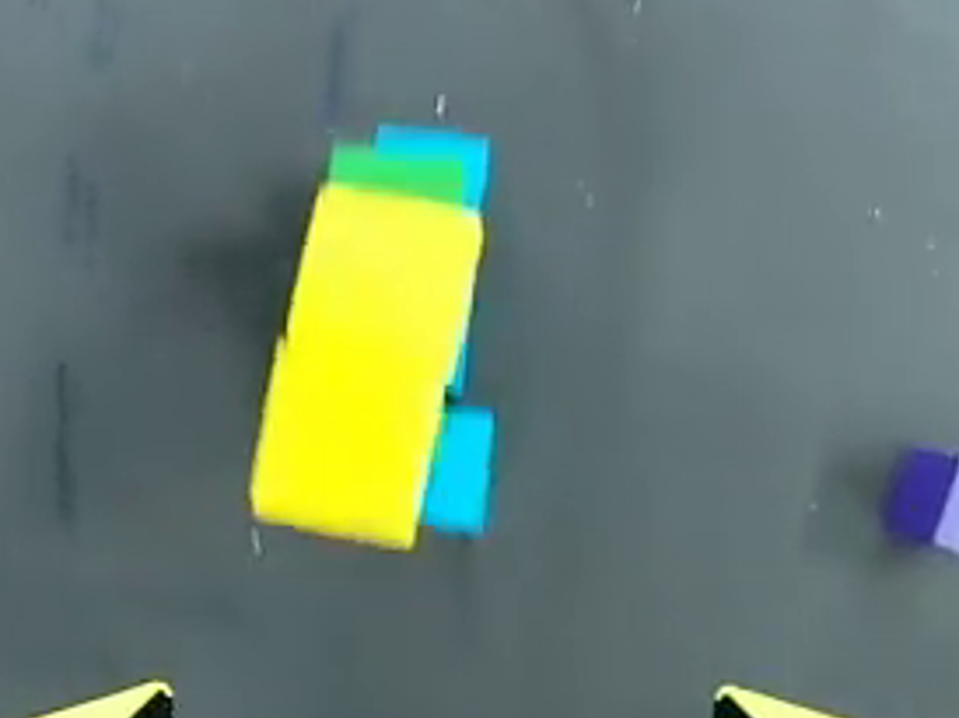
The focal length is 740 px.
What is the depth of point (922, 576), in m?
0.227
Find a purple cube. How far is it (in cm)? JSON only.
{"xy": [946, 502], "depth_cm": 19.4}
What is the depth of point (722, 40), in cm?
21.2
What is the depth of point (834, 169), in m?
0.216
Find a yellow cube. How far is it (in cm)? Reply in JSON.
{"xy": [348, 432], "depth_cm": 13.0}
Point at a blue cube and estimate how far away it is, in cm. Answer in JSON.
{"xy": [456, 502], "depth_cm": 19.1}
